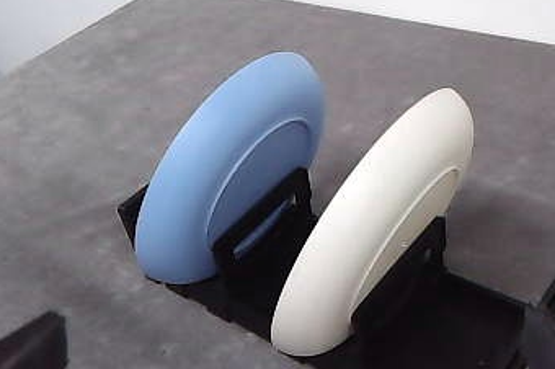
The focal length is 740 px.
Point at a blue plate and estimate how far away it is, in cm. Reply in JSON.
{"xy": [257, 128], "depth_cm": 49.8}
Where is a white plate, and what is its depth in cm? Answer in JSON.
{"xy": [408, 175], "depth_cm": 41.1}
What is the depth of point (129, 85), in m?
0.92
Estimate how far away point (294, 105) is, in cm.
52.2
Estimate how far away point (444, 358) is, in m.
0.50
